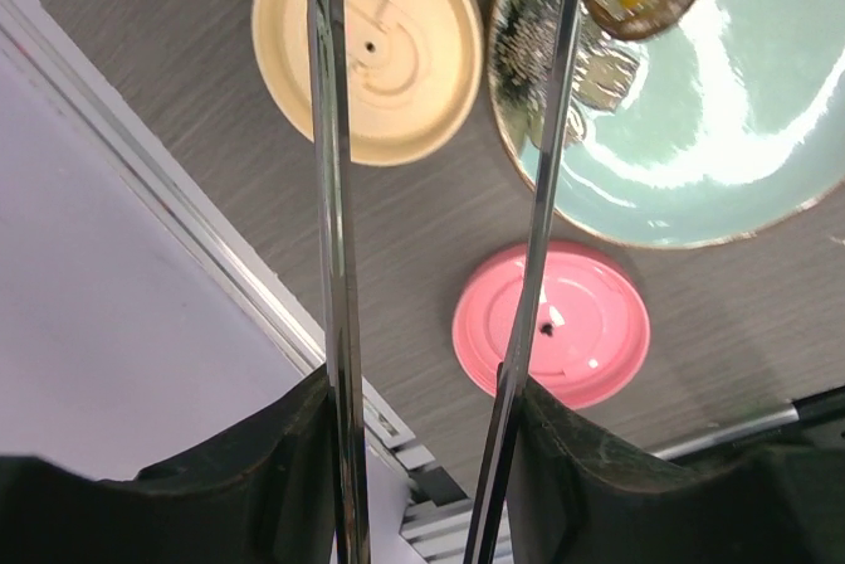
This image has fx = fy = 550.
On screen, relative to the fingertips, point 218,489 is lower.
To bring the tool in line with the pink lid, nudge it right.
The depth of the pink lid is 35.5 centimeters.
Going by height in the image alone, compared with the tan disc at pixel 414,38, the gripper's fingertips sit lower.
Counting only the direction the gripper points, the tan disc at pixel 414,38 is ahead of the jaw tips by 19.3 centimeters.
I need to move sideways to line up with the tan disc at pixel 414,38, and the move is 0.6 centimeters left.
